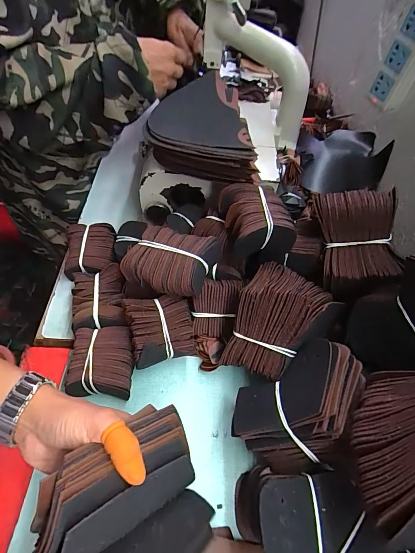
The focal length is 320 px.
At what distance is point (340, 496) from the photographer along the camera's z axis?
0.972 feet

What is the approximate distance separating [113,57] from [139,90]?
53 millimetres

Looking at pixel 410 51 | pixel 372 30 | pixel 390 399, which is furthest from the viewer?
pixel 372 30

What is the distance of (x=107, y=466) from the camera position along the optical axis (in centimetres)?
24.2

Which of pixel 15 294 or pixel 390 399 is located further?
pixel 15 294

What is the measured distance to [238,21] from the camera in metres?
0.53

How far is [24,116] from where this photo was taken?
1.608 ft

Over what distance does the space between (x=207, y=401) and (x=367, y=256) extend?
279mm

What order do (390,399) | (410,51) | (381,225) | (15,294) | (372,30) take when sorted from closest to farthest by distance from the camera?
(390,399), (381,225), (410,51), (372,30), (15,294)

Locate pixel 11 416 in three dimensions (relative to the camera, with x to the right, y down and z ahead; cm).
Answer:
(-16.2, 11.7, 26.2)

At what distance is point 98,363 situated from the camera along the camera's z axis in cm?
38.9

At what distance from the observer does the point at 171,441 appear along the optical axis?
0.27 m

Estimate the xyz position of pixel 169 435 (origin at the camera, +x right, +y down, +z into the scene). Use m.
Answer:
(-0.033, 0.138, 0.274)

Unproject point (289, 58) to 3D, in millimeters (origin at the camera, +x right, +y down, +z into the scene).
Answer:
(129, -344, 505)

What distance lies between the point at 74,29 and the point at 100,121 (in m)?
0.15

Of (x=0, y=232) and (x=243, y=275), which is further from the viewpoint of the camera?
(x=0, y=232)

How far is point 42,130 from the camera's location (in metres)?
0.51

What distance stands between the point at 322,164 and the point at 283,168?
0.12 metres

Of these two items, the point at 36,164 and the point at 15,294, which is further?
the point at 15,294

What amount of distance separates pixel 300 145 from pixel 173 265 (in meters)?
0.41

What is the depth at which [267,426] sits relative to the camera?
31.6cm

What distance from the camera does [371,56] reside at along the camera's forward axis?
0.62 m

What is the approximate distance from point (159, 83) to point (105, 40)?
0.304 feet
